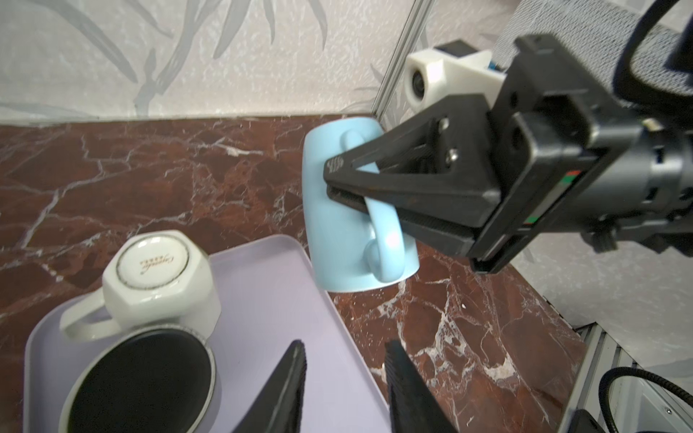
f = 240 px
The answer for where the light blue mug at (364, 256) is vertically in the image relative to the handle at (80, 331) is up.
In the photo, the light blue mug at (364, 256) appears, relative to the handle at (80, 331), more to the right.
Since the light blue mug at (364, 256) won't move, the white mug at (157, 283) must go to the right in the image to meet it.
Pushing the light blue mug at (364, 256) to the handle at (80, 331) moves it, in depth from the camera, farther
